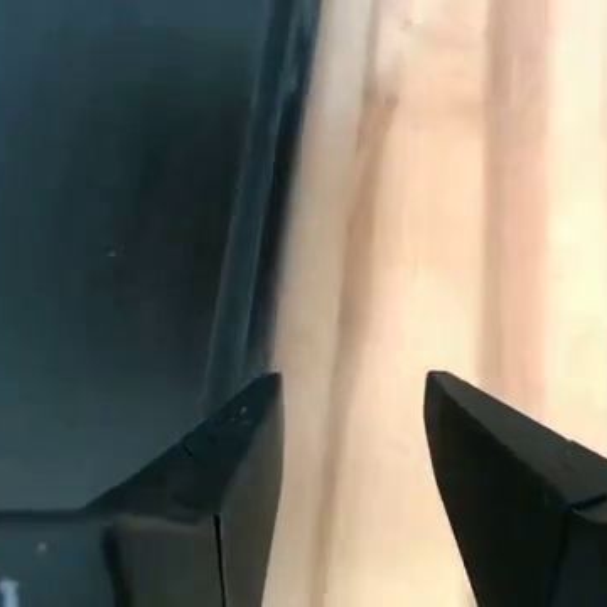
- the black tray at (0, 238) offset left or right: left 11.6 centimetres
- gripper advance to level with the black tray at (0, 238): 8.7 centimetres
